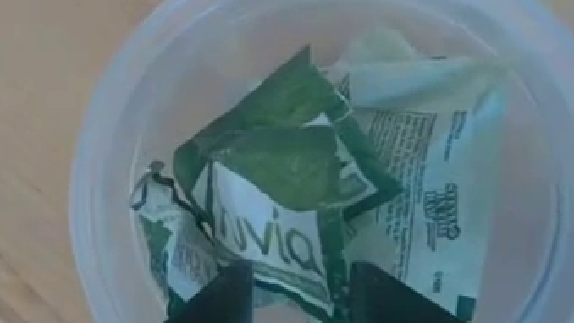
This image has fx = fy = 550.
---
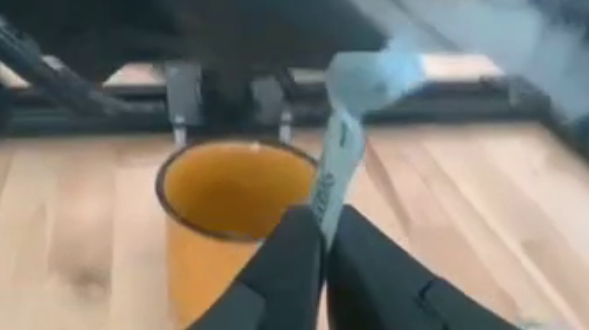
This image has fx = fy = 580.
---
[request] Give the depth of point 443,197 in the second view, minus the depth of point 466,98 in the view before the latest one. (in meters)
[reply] 0.428 metres.
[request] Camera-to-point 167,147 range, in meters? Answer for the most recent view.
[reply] 0.562 metres.
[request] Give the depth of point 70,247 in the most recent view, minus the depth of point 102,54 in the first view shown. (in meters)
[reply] 0.276 metres.
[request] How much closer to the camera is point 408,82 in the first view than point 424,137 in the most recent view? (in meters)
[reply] 0.517 metres.
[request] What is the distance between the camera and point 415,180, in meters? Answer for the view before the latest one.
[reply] 0.116 metres.
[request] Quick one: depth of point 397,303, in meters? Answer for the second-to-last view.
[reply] 0.080 metres.
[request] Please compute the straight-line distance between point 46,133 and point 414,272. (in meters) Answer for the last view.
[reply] 0.550 metres.
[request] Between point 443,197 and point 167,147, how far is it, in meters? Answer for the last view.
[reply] 0.266 metres.
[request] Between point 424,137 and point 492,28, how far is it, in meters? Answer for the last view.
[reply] 3.390 metres.
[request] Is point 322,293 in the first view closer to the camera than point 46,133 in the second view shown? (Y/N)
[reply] Y.
